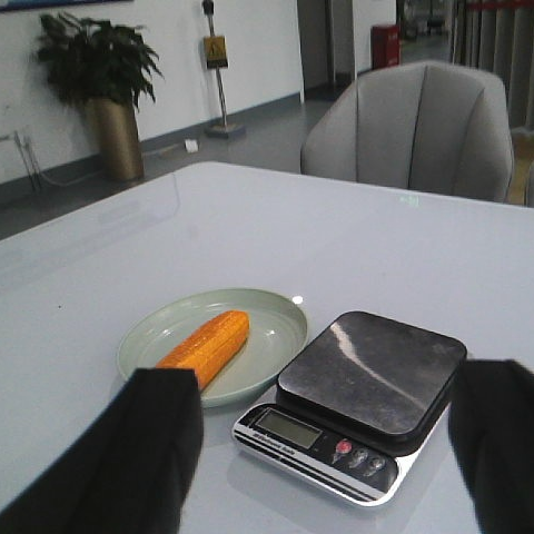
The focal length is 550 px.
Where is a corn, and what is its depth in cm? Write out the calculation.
Location: (206, 350)
Opposite edges: (194, 332), (225, 363)
Span in the image = √((225 - 194)² + (363 - 332)²) = 44 px
Actual span ≈ 4.5 cm
Distance = focal length × actual span / span in the image = 550 × 4.5 / 44 = 56.2 cm
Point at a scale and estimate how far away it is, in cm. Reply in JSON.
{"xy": [349, 414], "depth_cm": 44.1}
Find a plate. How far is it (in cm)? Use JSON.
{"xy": [277, 322], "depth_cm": 61.7}
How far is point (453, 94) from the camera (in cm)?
118.8
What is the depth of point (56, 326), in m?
0.666
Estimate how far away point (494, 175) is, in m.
1.084
